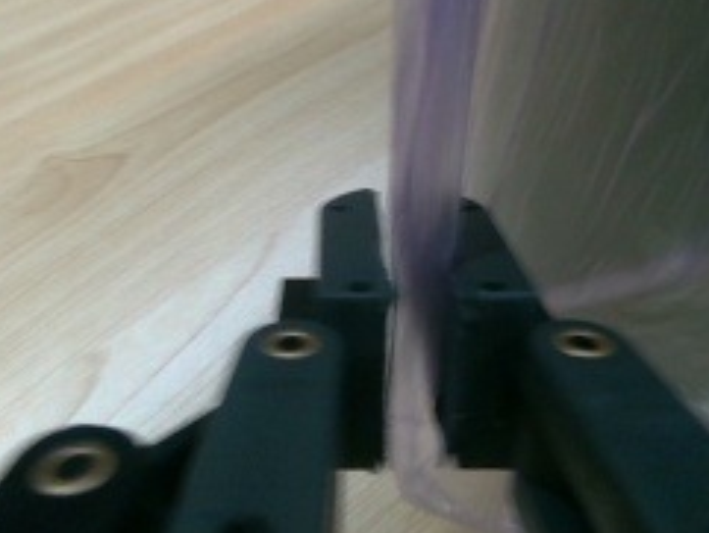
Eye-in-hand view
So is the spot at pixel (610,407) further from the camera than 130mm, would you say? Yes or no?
no
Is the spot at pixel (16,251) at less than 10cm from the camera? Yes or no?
no
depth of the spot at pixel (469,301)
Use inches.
about 3in
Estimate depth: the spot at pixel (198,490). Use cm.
about 6cm
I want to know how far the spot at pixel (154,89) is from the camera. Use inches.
about 9in
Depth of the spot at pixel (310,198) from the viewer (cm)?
about 22cm
